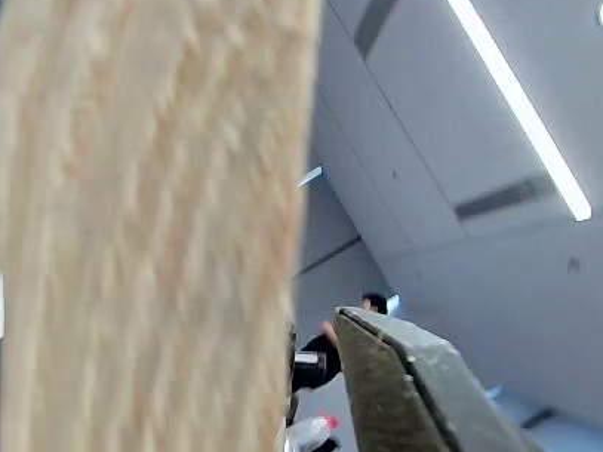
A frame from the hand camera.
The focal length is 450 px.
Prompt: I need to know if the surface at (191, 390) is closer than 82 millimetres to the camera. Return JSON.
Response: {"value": true}

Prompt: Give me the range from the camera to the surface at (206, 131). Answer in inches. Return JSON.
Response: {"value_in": 2.5}

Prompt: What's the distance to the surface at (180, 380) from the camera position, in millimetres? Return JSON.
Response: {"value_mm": 57}

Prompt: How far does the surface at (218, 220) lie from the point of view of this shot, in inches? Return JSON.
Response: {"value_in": 2.5}

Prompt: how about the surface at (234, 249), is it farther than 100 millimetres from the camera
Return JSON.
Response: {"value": false}

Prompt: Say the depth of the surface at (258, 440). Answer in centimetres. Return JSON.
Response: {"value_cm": 5.9}

